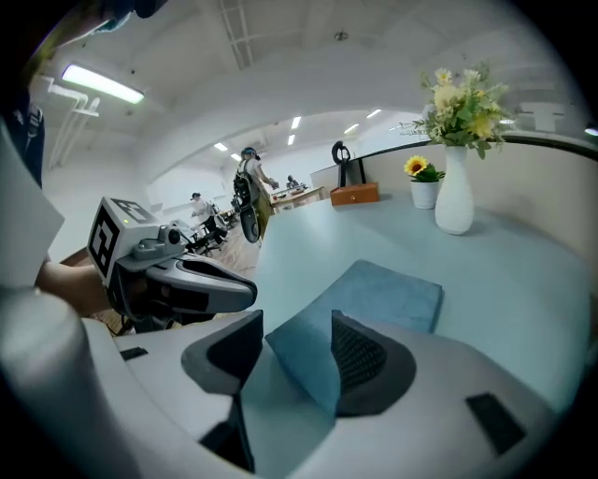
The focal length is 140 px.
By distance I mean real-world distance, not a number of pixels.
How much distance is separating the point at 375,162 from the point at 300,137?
4299mm

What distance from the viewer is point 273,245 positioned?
480 mm

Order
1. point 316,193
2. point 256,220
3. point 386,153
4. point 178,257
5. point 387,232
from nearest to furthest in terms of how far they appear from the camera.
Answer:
point 178,257 < point 387,232 < point 386,153 < point 256,220 < point 316,193

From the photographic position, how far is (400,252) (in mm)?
256

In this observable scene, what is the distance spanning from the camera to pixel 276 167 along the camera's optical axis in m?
4.511

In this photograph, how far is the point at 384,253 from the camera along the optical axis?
27.1cm

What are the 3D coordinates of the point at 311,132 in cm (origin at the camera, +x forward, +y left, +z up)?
(385.1, -45.4, 351.5)

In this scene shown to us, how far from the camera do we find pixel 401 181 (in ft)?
2.176

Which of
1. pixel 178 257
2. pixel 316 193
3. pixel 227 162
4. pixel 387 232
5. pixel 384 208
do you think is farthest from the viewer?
pixel 227 162

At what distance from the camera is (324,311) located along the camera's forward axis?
18.9 centimetres

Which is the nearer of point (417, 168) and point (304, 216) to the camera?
point (417, 168)

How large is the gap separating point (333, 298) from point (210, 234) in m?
3.494

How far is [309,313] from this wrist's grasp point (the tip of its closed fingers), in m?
0.107

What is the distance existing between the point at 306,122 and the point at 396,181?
14.651 feet

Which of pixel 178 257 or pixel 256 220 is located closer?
pixel 178 257

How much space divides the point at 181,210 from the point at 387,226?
406.8 centimetres

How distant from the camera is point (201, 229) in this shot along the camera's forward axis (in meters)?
3.044

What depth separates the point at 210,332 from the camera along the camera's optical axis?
54 mm

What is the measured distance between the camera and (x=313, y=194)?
1.922m

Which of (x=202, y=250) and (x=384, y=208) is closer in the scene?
(x=384, y=208)

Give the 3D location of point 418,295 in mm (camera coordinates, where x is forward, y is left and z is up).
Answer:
(149, -163, -72)

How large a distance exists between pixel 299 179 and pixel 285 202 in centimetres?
324.3

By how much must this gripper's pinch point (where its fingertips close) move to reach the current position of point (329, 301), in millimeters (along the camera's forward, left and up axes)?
(96, -56, -38)

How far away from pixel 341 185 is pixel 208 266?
3.290 ft

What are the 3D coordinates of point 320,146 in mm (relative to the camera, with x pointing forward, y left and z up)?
(4231, -767, 3247)

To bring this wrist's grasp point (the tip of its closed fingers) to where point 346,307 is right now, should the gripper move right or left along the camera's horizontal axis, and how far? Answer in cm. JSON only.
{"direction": "right", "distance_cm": 7.5}

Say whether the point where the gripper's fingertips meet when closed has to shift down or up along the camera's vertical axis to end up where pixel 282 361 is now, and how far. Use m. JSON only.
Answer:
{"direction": "down", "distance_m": 0.089}
